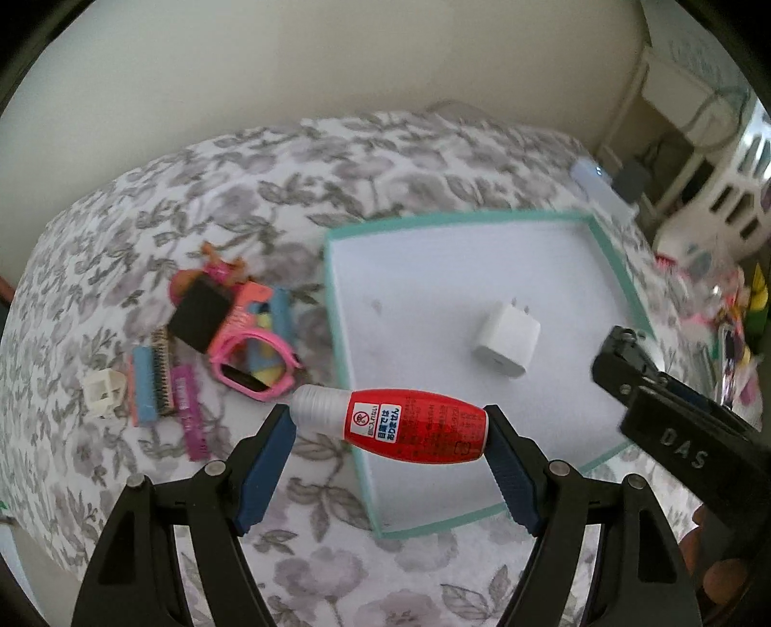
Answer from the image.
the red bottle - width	1 in
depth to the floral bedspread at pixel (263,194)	11 in
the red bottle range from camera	4 in
